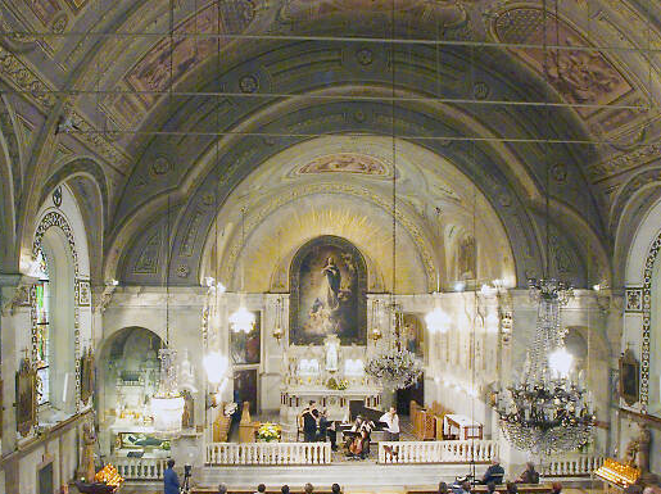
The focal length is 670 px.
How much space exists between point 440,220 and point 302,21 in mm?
10617

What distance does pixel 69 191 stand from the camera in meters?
14.9

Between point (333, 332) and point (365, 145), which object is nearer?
point (365, 145)

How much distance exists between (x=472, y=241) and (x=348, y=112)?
6.56 metres

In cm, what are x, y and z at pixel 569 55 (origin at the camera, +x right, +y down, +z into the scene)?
(529, -425, 1557)

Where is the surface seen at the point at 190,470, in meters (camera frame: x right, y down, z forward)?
(-3.58, 5.72, 16.63)

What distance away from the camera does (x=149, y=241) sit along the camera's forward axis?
17.7 m

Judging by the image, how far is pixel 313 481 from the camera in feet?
57.5

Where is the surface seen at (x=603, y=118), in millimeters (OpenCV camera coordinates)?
(6471, -3036, 16600)

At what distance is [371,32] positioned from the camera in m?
17.3

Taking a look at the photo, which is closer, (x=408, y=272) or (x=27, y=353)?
(x=27, y=353)

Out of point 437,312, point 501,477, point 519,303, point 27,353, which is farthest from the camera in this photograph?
point 437,312

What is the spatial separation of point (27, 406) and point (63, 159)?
16.1 feet

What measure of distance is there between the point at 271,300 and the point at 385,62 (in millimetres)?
12025

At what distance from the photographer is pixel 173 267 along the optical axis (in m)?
17.7

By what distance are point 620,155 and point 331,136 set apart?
7139 millimetres

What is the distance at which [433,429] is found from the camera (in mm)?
22485

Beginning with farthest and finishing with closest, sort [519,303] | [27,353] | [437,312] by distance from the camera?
[437,312] → [519,303] → [27,353]

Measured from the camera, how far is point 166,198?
56.6ft

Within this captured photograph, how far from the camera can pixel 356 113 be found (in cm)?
1864

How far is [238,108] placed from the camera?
57.5 ft

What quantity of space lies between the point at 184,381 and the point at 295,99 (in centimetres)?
793

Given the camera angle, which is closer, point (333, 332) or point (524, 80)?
point (524, 80)
